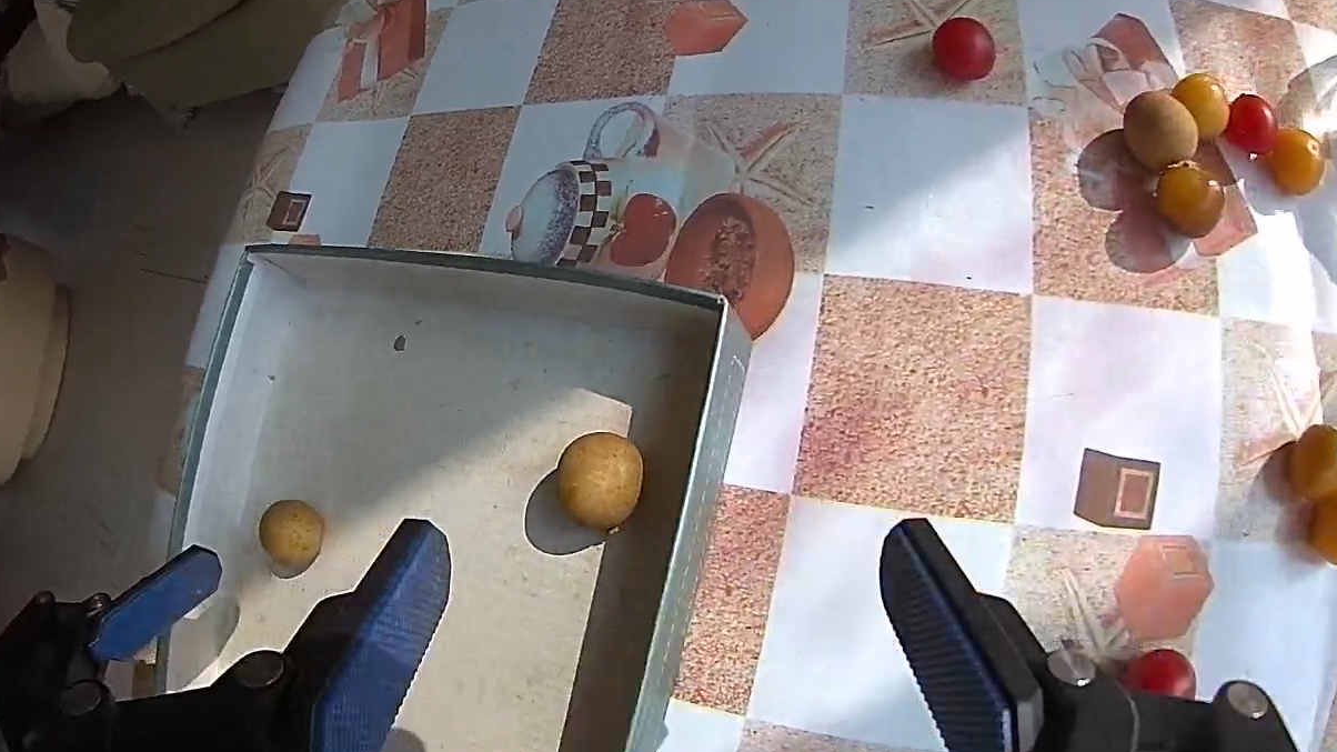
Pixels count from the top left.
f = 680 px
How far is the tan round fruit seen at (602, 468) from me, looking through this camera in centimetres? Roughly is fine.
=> 18
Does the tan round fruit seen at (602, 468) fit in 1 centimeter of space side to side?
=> no
